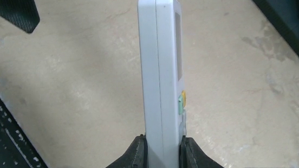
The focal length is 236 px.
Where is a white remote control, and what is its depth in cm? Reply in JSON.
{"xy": [162, 69], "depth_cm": 12.3}
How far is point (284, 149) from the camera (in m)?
0.38
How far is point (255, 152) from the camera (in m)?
0.37
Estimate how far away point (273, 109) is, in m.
0.40
